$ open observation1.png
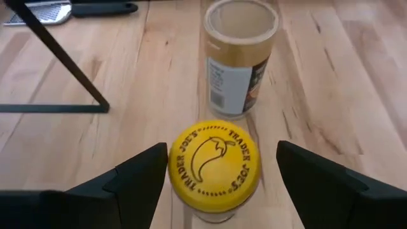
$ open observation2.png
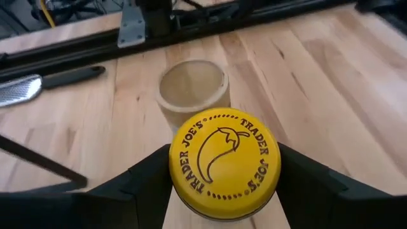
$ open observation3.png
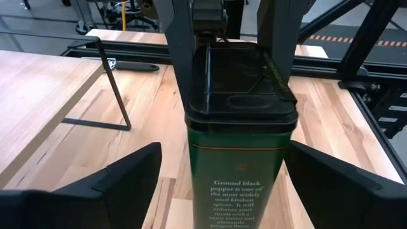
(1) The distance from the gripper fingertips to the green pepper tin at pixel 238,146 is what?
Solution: 5.3 cm
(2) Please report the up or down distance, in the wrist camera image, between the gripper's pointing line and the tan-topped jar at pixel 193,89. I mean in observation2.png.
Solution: 2.1 cm up
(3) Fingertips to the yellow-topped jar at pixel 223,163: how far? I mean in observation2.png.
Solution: 2.6 cm
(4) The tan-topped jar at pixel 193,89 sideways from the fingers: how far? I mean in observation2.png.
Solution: 1.9 cm to the left
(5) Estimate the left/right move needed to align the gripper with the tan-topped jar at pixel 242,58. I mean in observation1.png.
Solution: 1.8 cm to the right
